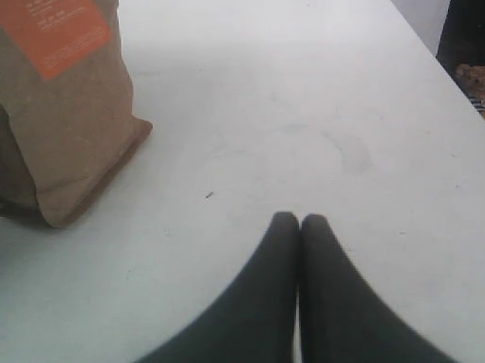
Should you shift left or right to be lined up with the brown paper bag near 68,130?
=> left
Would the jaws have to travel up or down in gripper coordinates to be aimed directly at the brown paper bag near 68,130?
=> down
